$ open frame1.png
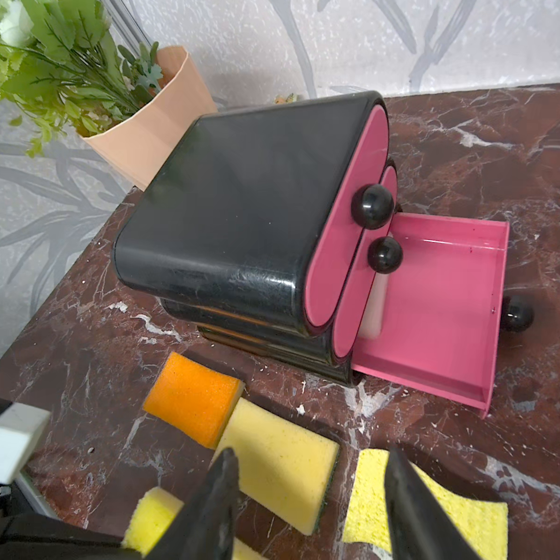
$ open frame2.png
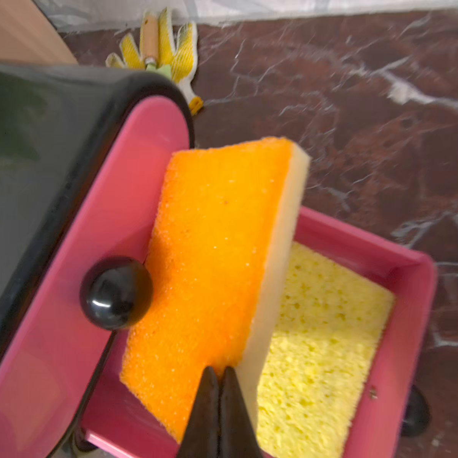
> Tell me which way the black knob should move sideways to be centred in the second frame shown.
Right.
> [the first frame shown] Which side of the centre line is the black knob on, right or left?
Right.
